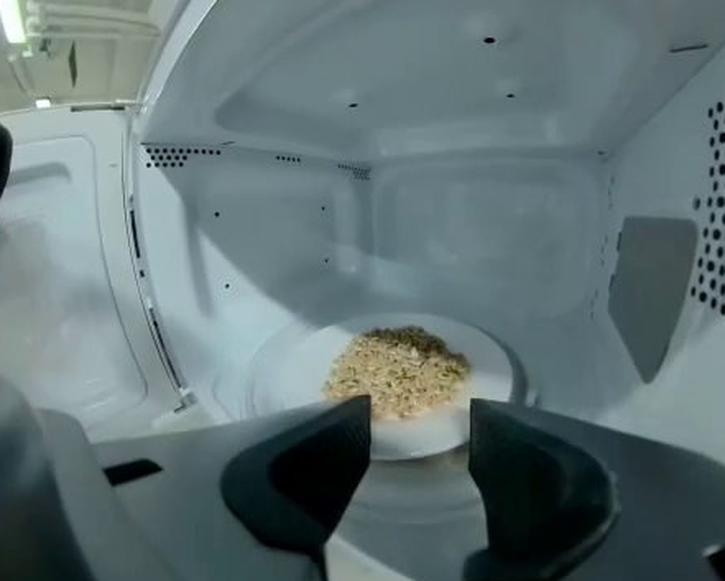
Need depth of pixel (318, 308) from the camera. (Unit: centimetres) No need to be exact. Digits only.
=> 31
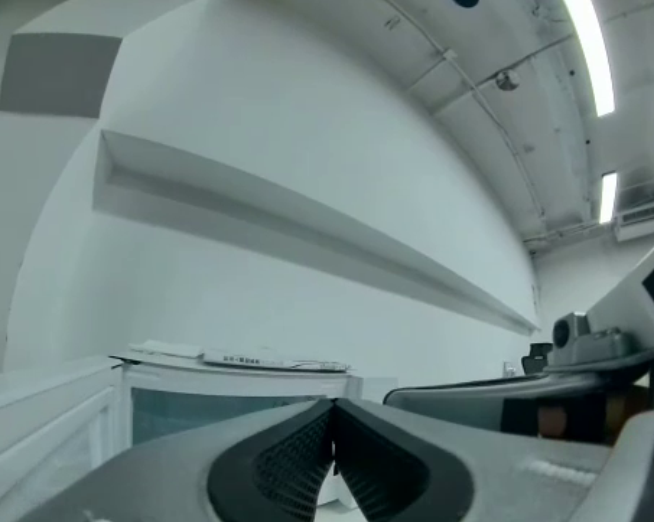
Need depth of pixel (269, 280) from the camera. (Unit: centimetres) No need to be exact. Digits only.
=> 67
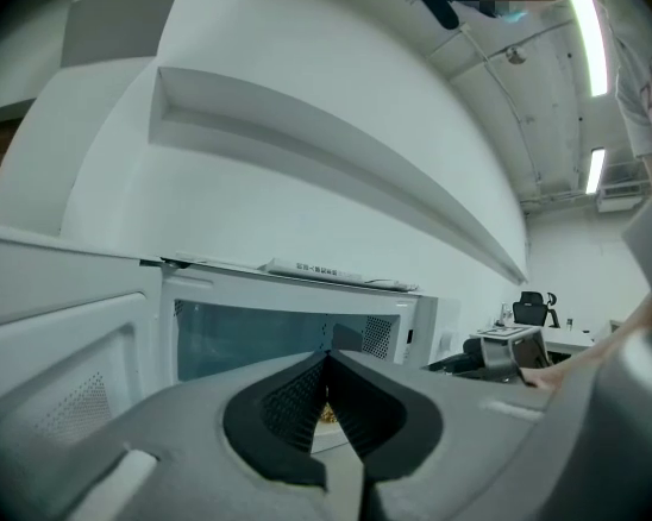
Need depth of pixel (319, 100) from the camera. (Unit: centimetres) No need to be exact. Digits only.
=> 41
